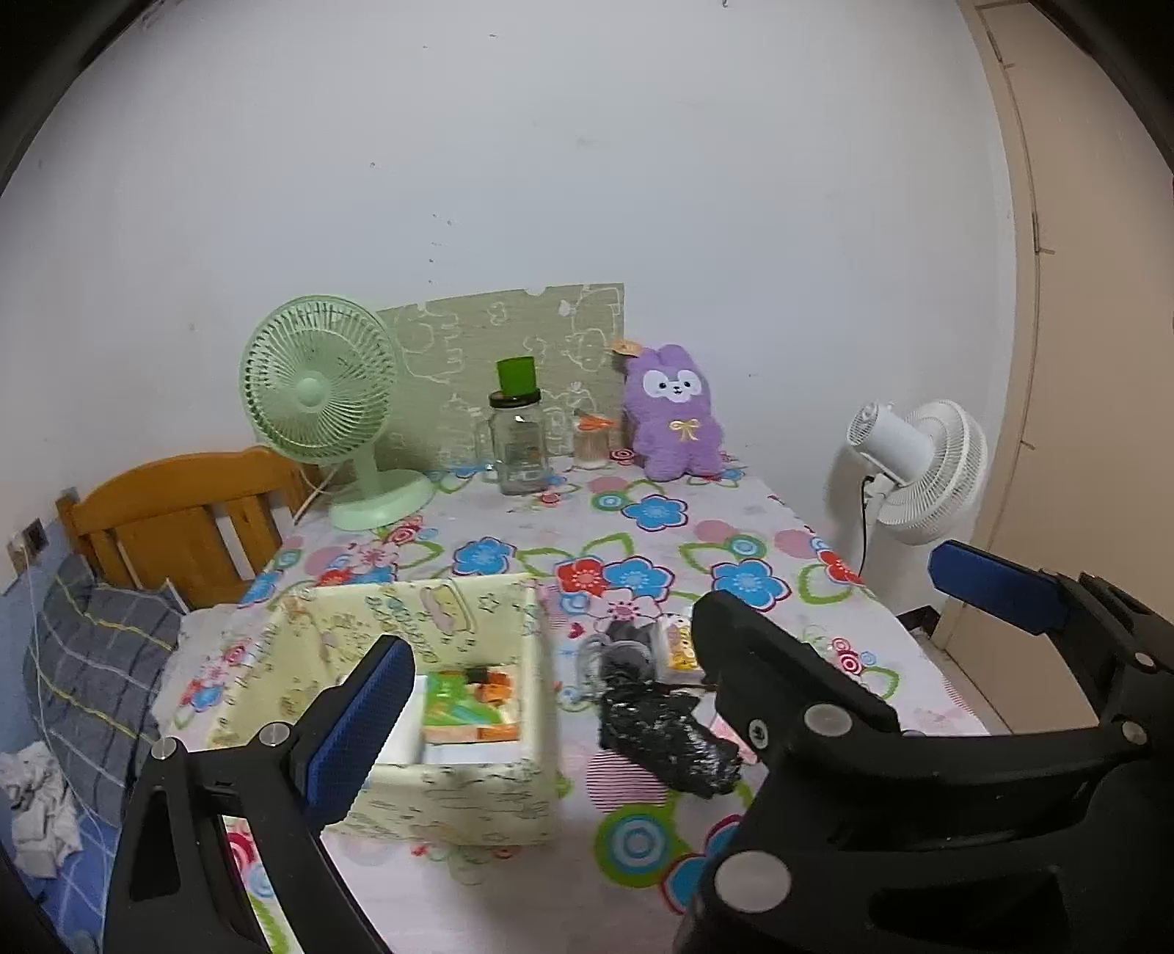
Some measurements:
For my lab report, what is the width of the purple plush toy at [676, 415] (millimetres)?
138 mm

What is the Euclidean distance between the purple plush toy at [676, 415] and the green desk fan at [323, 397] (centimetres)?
46.9 cm

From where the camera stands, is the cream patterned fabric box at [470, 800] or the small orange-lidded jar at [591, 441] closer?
The cream patterned fabric box

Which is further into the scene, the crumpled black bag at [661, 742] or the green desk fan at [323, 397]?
The green desk fan

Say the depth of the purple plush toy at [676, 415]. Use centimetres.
63.1 cm

